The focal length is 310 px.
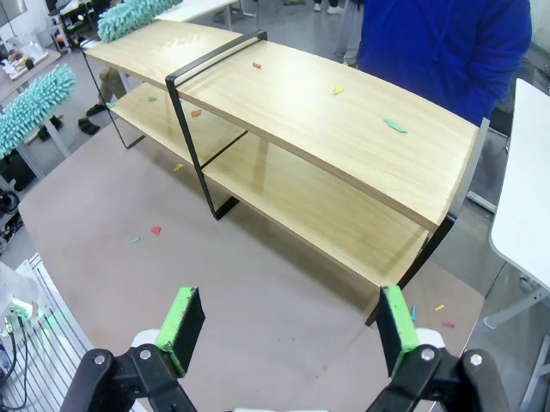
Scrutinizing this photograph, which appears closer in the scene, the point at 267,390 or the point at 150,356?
the point at 150,356

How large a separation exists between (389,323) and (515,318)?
1.859 metres

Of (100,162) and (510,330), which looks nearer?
(100,162)

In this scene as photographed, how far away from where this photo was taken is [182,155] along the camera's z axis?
59.7 cm

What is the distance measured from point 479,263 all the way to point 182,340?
6.230 feet

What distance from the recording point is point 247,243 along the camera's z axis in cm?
65.7

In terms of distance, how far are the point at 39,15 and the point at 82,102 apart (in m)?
3.666

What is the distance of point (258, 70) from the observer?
0.429 m

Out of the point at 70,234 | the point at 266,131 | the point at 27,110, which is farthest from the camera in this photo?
the point at 70,234

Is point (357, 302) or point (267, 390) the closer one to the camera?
point (267, 390)

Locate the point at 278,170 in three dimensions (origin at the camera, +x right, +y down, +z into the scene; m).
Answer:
(0.004, -0.075, 0.557)

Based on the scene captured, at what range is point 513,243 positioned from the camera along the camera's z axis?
0.705 metres

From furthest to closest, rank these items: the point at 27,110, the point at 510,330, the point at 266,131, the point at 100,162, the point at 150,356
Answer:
the point at 510,330 → the point at 100,162 → the point at 27,110 → the point at 266,131 → the point at 150,356

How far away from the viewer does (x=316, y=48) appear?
109.62 inches

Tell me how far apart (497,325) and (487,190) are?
0.980 metres

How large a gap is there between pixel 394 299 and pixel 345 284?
19.59 inches

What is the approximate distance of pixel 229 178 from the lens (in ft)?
1.811

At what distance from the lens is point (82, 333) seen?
2.240 feet

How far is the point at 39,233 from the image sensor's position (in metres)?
0.698

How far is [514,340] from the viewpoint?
123.9 cm

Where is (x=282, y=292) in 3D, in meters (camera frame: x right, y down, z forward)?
(0.013, 0.156, 0.591)

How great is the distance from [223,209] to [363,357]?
1.425ft

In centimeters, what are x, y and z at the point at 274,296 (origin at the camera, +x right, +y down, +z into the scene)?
(-0.2, 16.3, 58.5)
